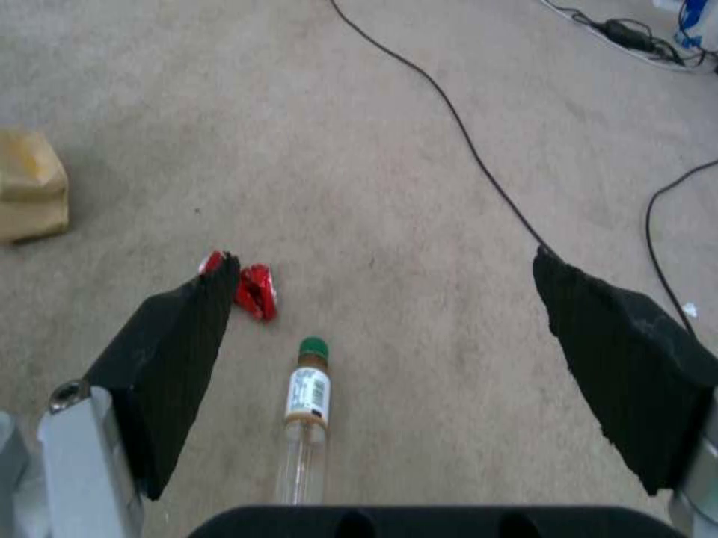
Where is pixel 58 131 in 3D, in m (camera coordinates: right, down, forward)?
(-0.582, -0.203, 0.699)

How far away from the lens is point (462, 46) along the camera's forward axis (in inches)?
45.03

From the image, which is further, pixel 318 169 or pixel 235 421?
pixel 318 169

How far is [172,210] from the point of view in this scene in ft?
2.062

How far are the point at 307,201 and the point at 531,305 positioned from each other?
418 millimetres

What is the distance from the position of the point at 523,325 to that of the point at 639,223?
0.401 m

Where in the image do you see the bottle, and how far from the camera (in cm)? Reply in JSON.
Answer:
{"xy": [306, 418], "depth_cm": 41.9}

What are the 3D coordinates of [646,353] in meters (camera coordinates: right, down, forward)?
(0.063, 0.014, 0.080)

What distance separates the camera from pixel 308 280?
58.6cm

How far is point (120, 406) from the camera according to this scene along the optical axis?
0.237ft

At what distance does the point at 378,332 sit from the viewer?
55.2 cm

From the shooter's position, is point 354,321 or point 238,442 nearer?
point 238,442

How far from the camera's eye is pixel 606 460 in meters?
0.488

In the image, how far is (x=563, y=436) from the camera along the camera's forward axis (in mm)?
499

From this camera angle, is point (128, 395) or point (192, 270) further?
point (192, 270)

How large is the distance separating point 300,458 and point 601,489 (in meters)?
0.385

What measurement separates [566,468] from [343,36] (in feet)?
3.235

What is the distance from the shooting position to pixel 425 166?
78.8 centimetres
